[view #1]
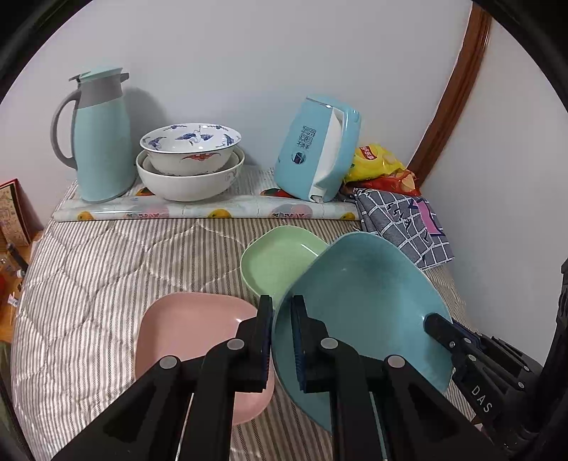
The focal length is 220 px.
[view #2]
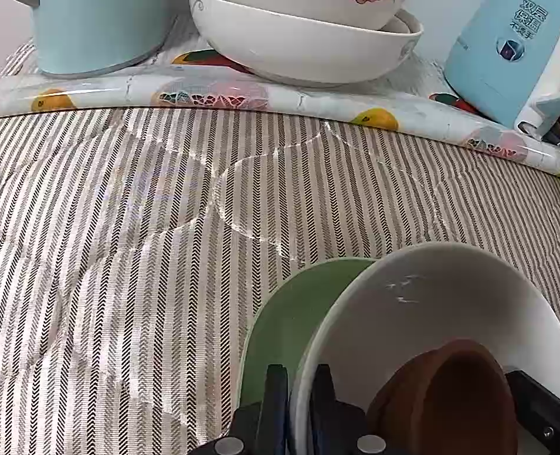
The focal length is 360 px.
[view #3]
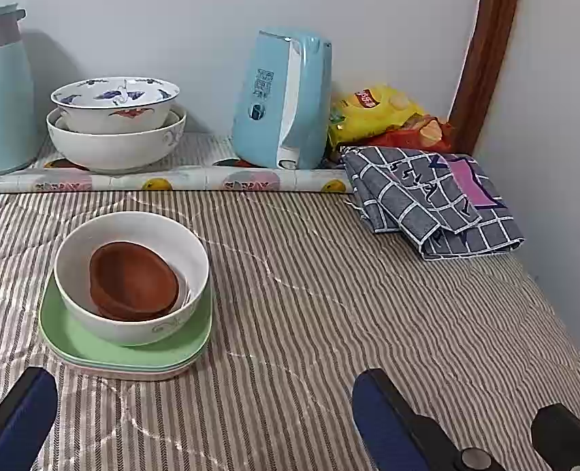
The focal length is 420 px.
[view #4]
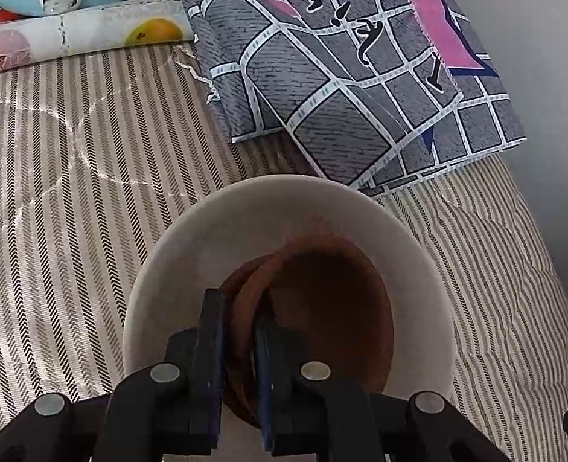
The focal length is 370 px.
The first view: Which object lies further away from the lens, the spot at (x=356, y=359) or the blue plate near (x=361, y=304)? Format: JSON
{"result": "blue plate near (x=361, y=304)"}
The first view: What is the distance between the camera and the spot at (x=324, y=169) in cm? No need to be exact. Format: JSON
{"result_cm": 36}
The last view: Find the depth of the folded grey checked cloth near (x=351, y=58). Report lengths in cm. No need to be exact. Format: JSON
{"result_cm": 22}
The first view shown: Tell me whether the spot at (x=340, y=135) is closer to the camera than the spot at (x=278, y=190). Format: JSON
{"result": true}
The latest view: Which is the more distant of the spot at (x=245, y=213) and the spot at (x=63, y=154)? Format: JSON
{"result": "spot at (x=63, y=154)"}
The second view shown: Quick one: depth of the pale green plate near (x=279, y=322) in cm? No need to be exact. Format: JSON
{"result_cm": 15}
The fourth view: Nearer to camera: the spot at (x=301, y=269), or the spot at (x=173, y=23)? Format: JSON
{"result": "spot at (x=301, y=269)"}
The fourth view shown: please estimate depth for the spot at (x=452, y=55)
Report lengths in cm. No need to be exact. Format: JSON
{"result_cm": 26}
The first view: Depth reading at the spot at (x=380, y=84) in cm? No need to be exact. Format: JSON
{"result_cm": 39}
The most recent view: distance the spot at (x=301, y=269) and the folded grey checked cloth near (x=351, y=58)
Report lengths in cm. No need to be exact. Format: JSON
{"result_cm": 16}
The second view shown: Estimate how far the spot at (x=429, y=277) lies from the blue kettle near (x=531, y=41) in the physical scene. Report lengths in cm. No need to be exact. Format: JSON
{"result_cm": 31}
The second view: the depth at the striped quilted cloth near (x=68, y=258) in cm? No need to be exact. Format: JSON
{"result_cm": 17}
